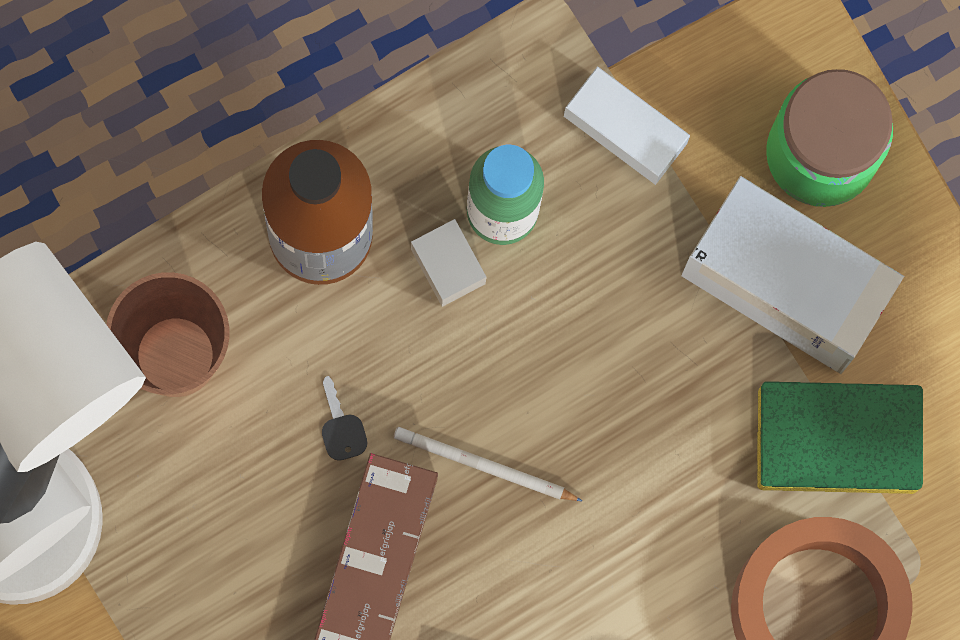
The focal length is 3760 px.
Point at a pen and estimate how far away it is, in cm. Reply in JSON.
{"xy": [483, 464], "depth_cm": 232.0}
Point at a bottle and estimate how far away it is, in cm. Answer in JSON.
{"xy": [318, 211], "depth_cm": 219.2}
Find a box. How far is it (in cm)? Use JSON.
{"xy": [791, 275], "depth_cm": 228.1}
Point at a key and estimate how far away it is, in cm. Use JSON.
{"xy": [342, 429], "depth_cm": 232.6}
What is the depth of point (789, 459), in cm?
230.7
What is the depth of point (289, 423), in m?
2.330
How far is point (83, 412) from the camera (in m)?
1.872
